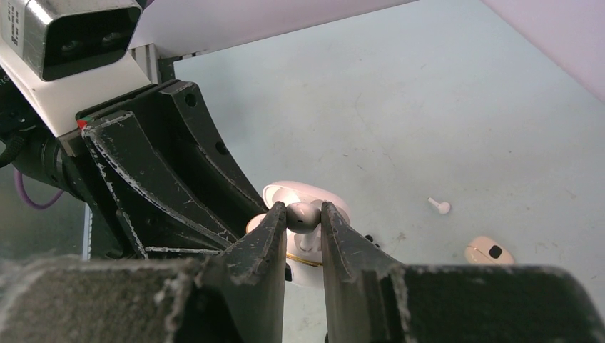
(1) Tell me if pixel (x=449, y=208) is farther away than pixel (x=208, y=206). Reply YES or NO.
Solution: YES
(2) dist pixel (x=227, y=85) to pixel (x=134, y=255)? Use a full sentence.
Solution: The distance separating pixel (x=227, y=85) and pixel (x=134, y=255) is roughly 47.5 centimetres.
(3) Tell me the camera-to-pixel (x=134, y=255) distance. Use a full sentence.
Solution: In camera coordinates, pixel (x=134, y=255) has a depth of 17.9 centimetres.
